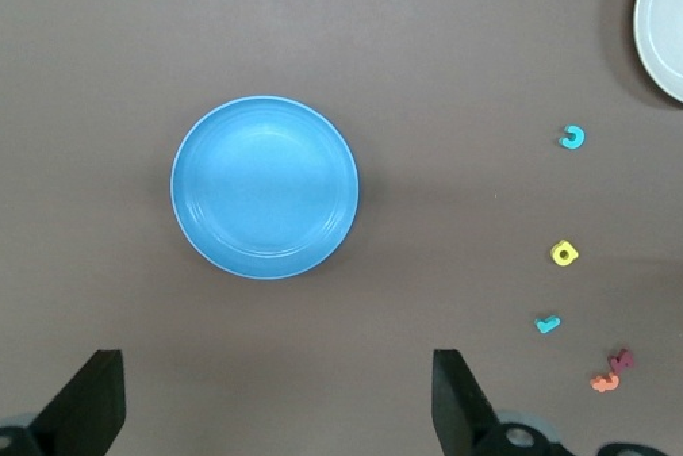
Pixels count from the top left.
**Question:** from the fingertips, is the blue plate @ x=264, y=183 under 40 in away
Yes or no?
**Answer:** yes

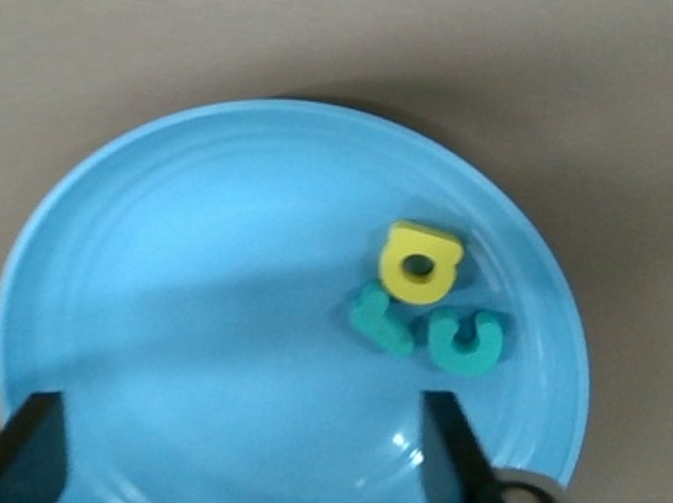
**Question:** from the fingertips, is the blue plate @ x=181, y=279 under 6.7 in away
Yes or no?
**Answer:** yes

